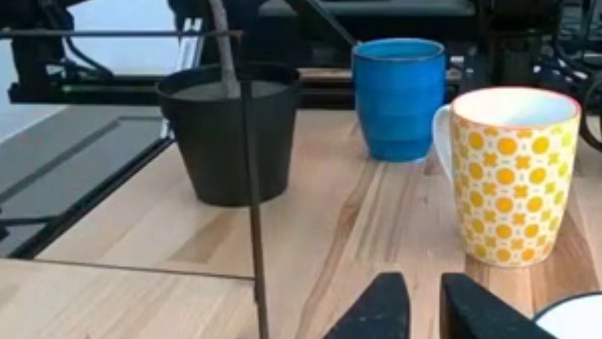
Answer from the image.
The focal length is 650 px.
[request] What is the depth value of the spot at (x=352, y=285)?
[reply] 433 millimetres
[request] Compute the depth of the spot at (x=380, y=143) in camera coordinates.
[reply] 612 millimetres
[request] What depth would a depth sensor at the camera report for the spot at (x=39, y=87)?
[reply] 857 millimetres
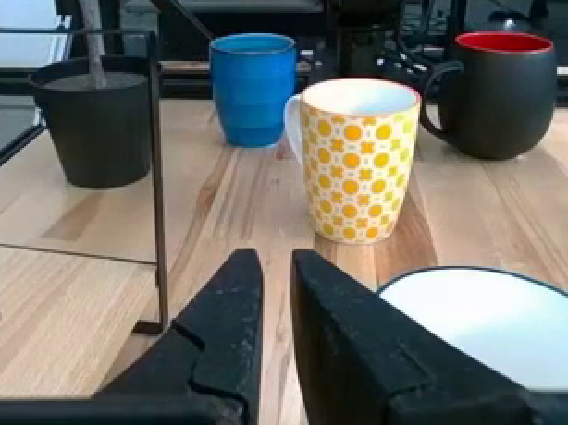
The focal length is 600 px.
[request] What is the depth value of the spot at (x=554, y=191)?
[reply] 541 millimetres
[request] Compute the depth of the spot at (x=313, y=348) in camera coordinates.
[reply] 89 millimetres
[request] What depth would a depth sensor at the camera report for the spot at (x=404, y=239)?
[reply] 468 millimetres
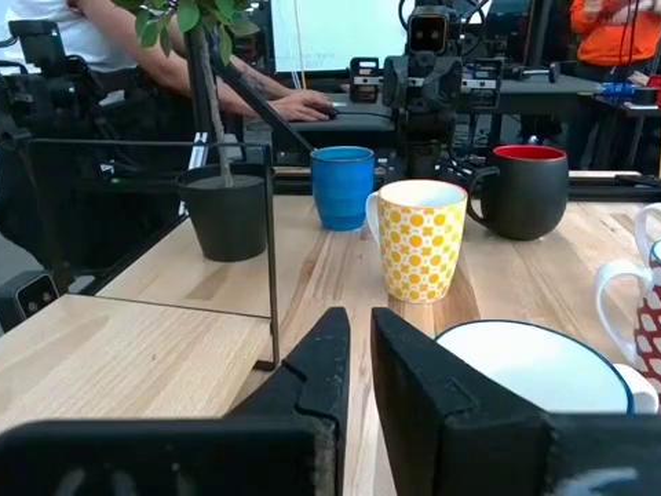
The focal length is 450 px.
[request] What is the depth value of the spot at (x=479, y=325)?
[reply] 231 millimetres
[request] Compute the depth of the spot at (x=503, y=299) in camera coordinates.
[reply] 455 millimetres
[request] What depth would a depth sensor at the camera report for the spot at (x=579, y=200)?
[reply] 716 millimetres
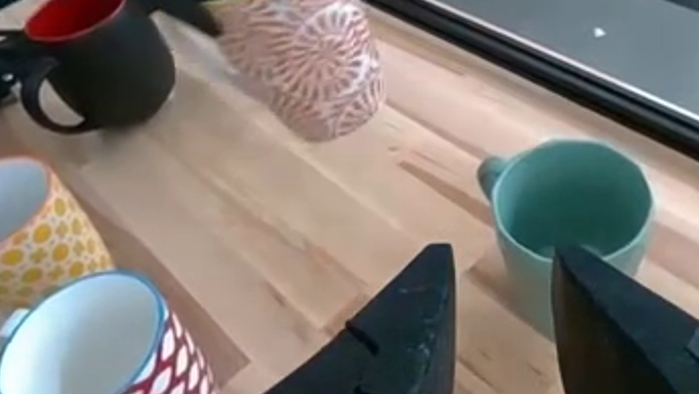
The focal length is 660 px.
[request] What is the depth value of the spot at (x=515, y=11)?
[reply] 2015 millimetres
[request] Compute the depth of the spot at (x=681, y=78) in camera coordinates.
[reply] 1646 millimetres
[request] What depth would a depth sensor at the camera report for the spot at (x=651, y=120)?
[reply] 483 millimetres
